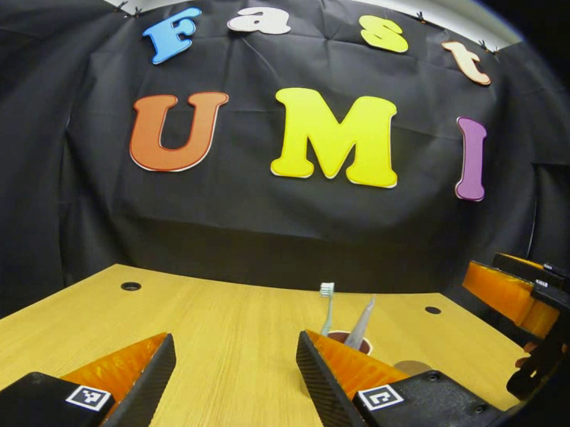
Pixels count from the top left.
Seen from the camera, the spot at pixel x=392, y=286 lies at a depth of 0.842 m.
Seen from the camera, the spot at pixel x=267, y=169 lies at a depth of 0.812 m.
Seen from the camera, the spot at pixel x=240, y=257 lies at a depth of 0.810 m.
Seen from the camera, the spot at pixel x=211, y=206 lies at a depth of 0.796 m.
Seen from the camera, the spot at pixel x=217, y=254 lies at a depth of 0.804 m.
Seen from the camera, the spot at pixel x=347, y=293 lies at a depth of 0.828 m.
